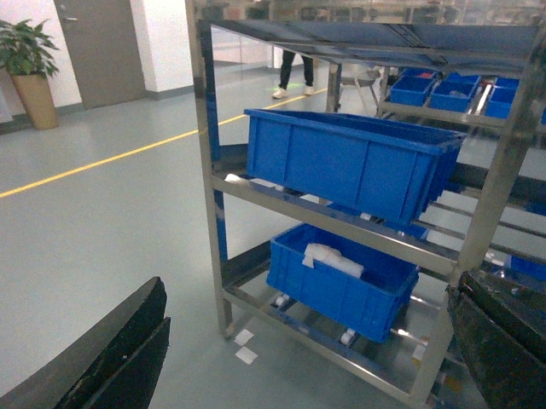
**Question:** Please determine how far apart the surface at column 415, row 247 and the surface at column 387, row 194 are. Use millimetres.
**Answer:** 123

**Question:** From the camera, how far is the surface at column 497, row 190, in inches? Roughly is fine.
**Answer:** 21

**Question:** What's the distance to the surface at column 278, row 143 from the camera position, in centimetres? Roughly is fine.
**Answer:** 83

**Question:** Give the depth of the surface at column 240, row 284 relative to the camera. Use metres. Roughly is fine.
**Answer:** 1.20

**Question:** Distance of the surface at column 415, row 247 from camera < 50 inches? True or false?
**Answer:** True

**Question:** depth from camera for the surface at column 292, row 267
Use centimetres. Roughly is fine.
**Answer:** 106

